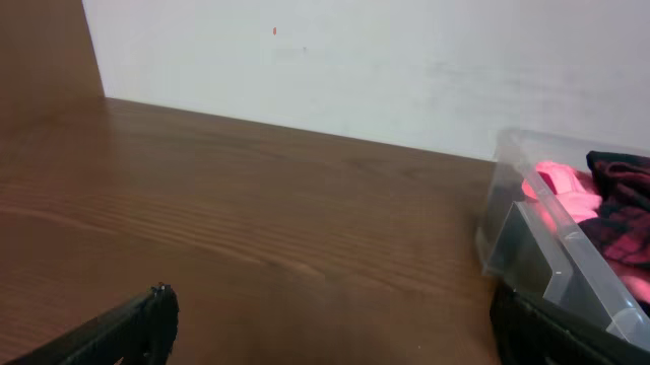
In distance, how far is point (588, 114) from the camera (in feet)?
1.806

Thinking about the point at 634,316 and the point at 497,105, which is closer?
the point at 634,316

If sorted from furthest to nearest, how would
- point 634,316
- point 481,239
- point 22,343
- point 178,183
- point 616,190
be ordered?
point 178,183 > point 481,239 > point 616,190 > point 22,343 > point 634,316

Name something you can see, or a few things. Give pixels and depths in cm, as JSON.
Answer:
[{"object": "container", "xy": [528, 243], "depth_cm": 25.4}]

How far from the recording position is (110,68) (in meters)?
0.633

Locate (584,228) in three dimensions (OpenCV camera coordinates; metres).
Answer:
(0.196, 0.035, 0.249)

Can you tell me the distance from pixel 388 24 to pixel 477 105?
0.677ft

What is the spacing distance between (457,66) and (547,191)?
362 millimetres

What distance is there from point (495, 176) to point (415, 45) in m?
0.290

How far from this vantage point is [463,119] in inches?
22.93

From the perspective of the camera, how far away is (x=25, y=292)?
27.1 centimetres

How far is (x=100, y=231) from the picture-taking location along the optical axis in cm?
34.0

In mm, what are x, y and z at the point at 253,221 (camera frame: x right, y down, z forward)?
(-85, 44, 381)

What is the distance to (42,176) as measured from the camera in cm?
40.9

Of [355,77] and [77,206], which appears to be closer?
[77,206]

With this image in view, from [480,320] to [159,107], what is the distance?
644 mm

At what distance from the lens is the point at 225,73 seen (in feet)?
1.979

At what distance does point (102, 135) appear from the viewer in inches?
20.53
